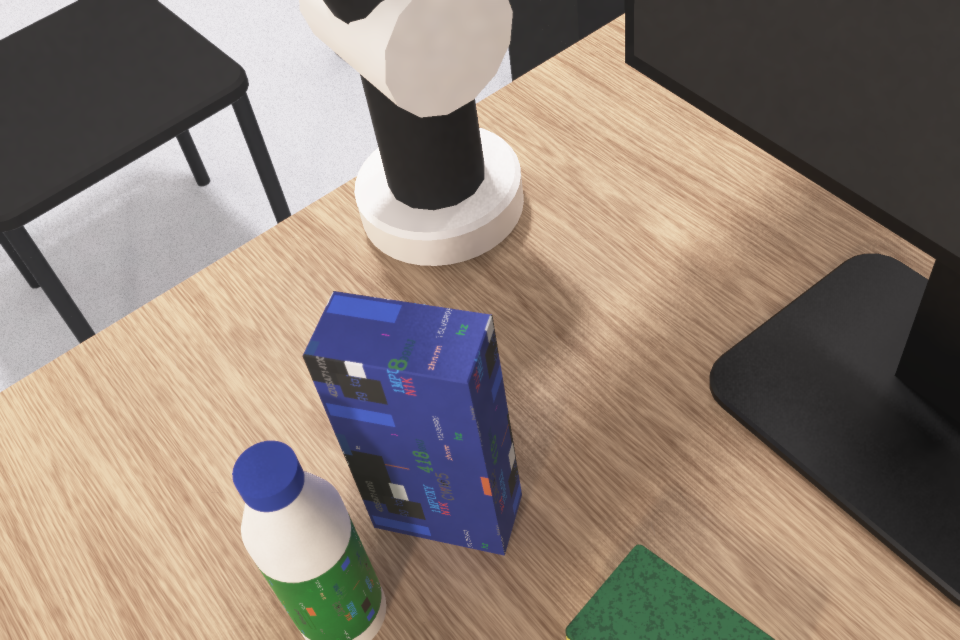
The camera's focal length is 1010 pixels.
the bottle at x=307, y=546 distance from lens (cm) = 47.4
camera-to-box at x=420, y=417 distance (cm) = 48.9
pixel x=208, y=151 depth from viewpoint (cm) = 214.0
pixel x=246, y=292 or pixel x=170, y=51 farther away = pixel x=170, y=51
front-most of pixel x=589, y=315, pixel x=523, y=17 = pixel x=589, y=315
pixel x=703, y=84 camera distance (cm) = 60.4
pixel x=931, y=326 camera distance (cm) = 57.3
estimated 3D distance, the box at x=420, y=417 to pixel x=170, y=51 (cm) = 127.5
